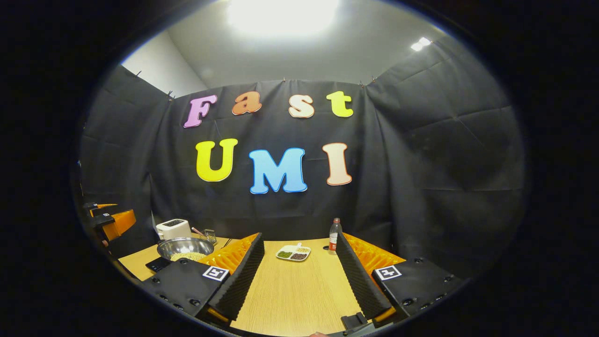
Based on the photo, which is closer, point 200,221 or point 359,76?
point 200,221

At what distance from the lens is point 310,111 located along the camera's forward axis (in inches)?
41.28

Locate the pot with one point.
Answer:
[185, 248]

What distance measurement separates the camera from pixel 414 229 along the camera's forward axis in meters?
0.578

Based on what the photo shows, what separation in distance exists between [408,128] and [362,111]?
0.465 metres

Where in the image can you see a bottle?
[334, 235]

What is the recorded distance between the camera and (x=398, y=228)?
0.677m

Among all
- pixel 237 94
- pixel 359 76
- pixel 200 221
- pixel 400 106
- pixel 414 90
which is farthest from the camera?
pixel 359 76

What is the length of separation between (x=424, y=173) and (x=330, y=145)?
0.638 metres

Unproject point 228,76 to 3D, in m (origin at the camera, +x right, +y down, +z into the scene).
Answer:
(-1.130, -1.678, 1.687)

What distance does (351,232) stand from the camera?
3.039ft

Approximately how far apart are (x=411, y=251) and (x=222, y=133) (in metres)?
1.488

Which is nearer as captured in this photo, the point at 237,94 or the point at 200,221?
the point at 200,221

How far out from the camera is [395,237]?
2.270ft

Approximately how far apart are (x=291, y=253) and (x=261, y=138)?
82.5cm

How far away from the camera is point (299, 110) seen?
104.5 centimetres

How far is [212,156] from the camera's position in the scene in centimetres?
91.8

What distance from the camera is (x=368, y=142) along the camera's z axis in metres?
0.978

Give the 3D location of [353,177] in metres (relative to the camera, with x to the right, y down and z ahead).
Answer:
(0.352, 0.038, 0.969)
